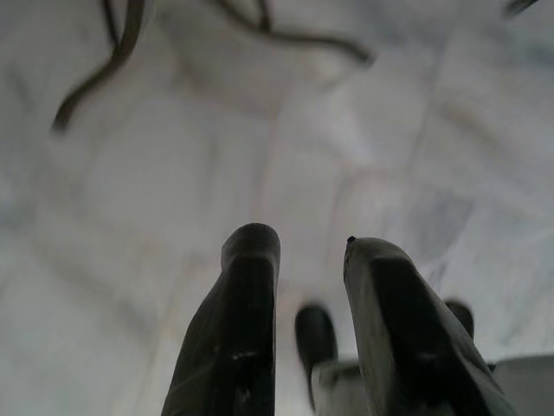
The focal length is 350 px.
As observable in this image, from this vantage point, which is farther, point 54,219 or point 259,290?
point 54,219

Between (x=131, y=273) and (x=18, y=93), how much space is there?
524 millimetres

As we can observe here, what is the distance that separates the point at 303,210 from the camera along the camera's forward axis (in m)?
0.703

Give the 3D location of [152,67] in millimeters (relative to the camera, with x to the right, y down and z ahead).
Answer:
(-288, -329, 815)

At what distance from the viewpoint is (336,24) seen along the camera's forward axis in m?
0.809

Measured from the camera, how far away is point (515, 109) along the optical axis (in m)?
0.788

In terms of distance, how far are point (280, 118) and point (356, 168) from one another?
20.0 centimetres

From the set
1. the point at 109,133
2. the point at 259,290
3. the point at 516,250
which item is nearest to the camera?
the point at 259,290

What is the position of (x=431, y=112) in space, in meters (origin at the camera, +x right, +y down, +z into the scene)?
(0.343, -0.211, 0.767)

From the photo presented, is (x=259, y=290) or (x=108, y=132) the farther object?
(x=108, y=132)

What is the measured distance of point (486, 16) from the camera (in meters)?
0.825

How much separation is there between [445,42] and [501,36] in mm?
140

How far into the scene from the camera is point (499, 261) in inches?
26.72

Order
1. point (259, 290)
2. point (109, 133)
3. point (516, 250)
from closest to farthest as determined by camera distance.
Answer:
point (259, 290)
point (516, 250)
point (109, 133)

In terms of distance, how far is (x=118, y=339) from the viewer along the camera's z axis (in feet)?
2.195

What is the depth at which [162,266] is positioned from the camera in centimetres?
69.1

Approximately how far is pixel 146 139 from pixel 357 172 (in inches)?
18.67

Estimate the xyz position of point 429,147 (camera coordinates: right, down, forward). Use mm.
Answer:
(325, -127, 737)

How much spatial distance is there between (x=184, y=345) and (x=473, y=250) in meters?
0.739

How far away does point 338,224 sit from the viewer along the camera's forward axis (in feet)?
2.286

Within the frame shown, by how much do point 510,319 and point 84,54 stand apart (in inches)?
42.53

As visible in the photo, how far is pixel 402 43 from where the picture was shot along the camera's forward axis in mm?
805

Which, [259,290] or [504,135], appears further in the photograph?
[504,135]
